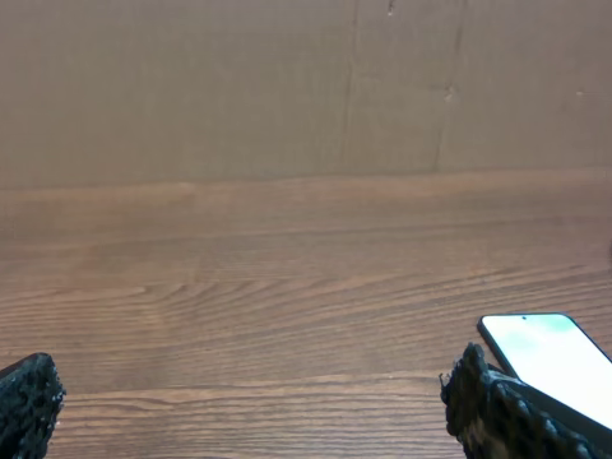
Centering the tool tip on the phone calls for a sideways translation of 9 inches to the right.
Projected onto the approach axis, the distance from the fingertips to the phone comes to 7 inches.
